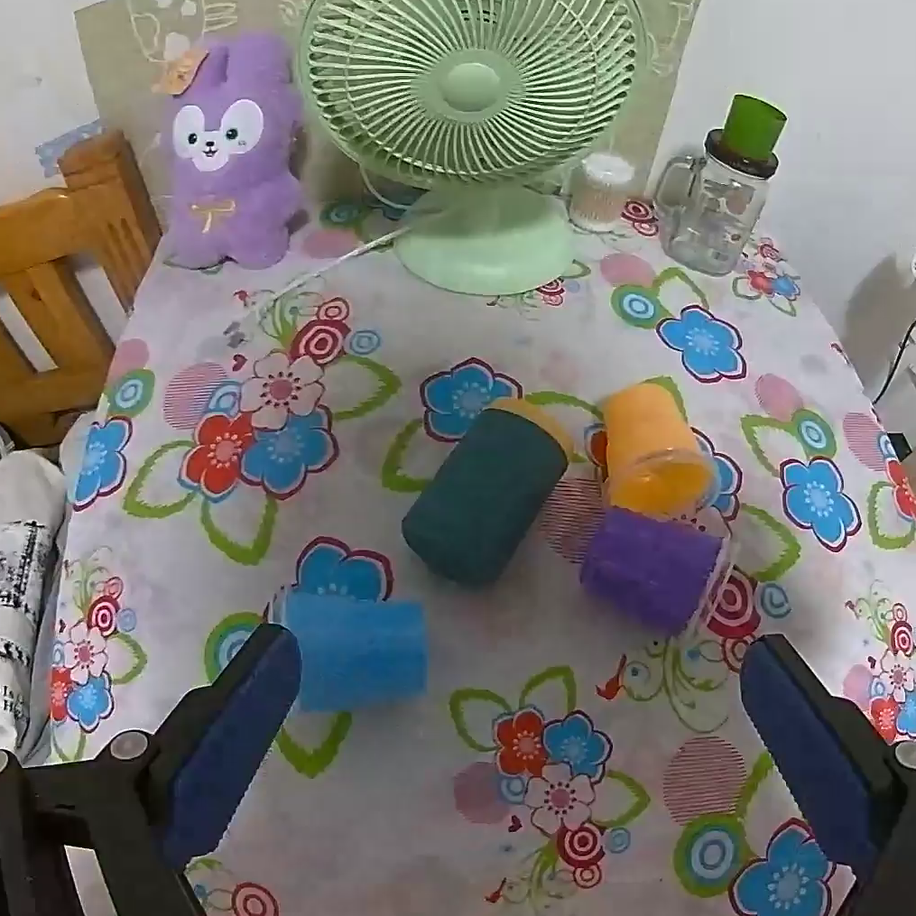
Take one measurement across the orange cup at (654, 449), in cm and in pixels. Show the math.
Actual span ≈ 6.2 cm
Opposite edges: (605, 451), (701, 448)
Span in the image = √((701 - 605)² + (451 - 448)²) = 96 px
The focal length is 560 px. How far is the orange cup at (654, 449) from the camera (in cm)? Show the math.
Distance from the camera = focal length · actual span / span in the image = 560 · 6.2 / 96 = 36.2 cm
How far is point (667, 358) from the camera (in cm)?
46.1
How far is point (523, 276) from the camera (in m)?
0.479
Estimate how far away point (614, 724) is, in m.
0.310
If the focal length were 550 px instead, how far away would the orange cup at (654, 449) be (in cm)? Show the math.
Distance from the camera = focal length · actual span / span in the image = 550 · 6.2 / 96 = 35.5 cm
